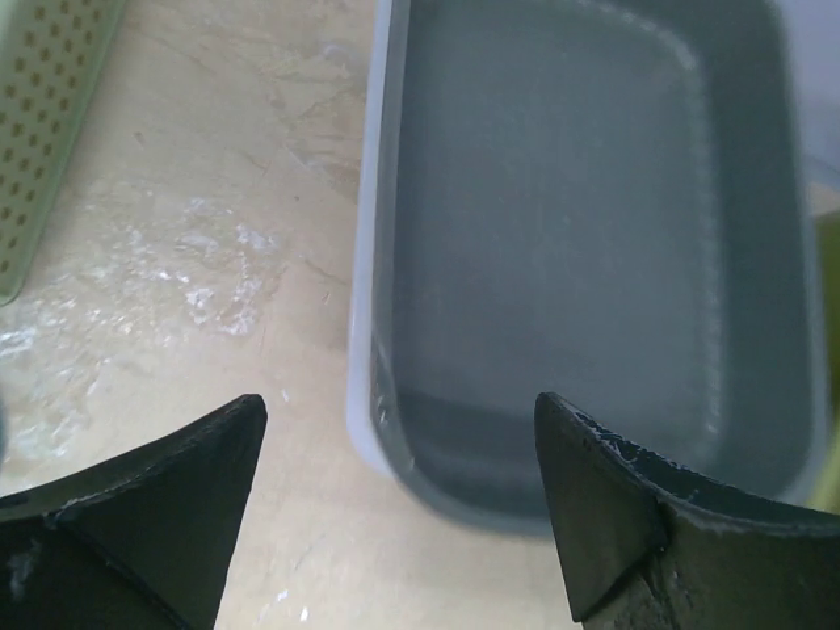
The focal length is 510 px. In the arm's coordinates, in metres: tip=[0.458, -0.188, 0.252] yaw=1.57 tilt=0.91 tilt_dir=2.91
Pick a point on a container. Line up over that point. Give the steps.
Container: pixel (584, 230)
Going straight down, the gripper lands at: (324, 369)
Error right in the image ≈ 0.157 m
Error up in the image ≈ 0.091 m
Image right, in the arm's axes = (cos(yaw), sin(yaw)) = (cos(1.57), sin(1.57)) = (0.001, 1.000)
Image up, in the arm's axes = (-sin(yaw), cos(yaw)) = (-1.000, 0.001)
Move = error right × image right + error up × image up = 0.157 × (0.001, 1.000) + 0.091 × (-1.000, 0.001) = (-0.091, 0.157) m
Target = tip + move = (0.458, -0.188) + (-0.091, 0.157) = (0.367, -0.031) m
Length of the move = √((-0.091)² + 0.157²) = 0.181 m
Lined up to begin with (within 0.02 m)? 0.181 ≥ 0.02, so no
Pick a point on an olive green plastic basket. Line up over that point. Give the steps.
Olive green plastic basket: pixel (54, 40)
Going straight down, the gripper lands at: (324, 369)
Error right in the image ≈ -0.152 m
Error up in the image ≈ 0.184 m
Image right, in the arm's axes = (cos(yaw), sin(yaw)) = (cos(1.57), sin(1.57)) = (0.001, 1.000)
Image up, in the arm's axes = (-sin(yaw), cos(yaw)) = (-1.000, 0.001)
Move = error right × image right + error up × image up = -0.152 × (0.001, 1.000) + 0.184 × (-1.000, 0.001) = (-0.184, -0.152) m
Target = tip + move = (0.458, -0.188) + (-0.184, -0.152) = (0.274, -0.340) m
Length of the move = √((-0.184)² + (-0.152)²) = 0.239 m
Lined up to begin with (within 0.02 m)? 0.239 ≥ 0.02, so no
